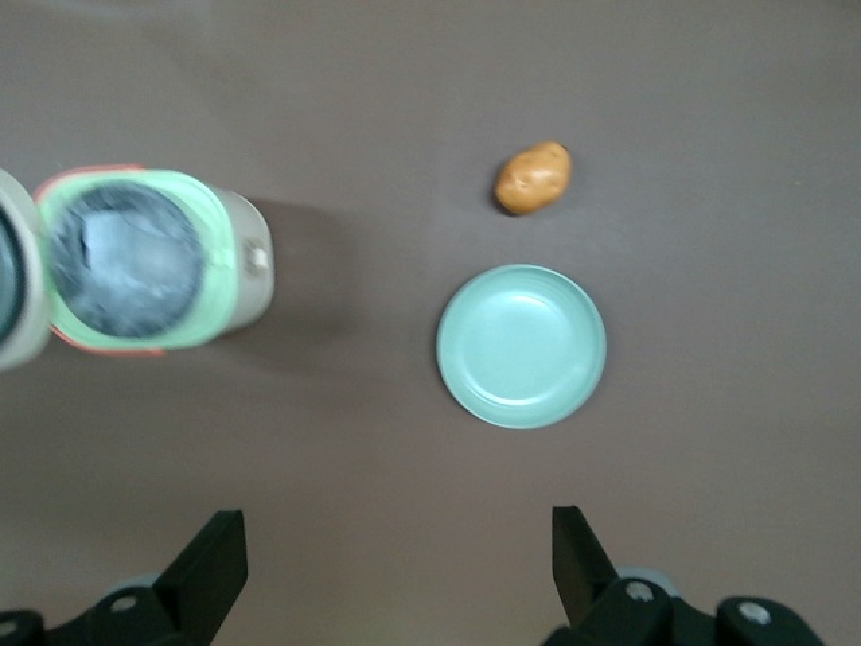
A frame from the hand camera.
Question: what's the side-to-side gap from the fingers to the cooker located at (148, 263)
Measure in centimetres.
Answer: left: 24.6 centimetres

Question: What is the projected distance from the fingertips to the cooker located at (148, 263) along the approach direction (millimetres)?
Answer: 309 millimetres

